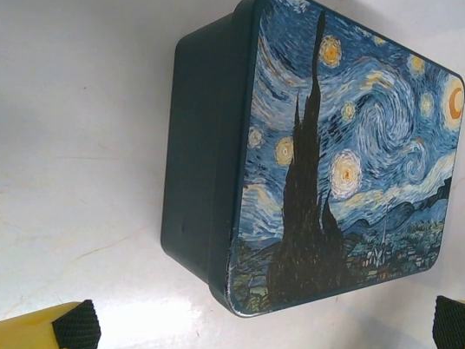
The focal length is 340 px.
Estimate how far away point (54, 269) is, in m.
0.160
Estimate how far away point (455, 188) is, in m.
0.402
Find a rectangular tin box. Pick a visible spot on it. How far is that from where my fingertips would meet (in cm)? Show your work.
Where the fingertips would meet: at (264, 316), depth ≈ 9.3 cm
Rectangular tin box: at (314, 130), depth ≈ 14.4 cm
Ahead = object depth - fingertip depth = 14.4 - 9.3 = 5.1 cm
Right of the fingertips ≈ 2.2 cm
Down from the fingertips ≈ -6.0 cm
Total distance = sqrt(ahead^2 + right^2 + down^2) = sqrt(5.1^2 + 2.2^2 + (-6.0)^2) = 8.2 cm
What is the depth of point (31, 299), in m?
0.156
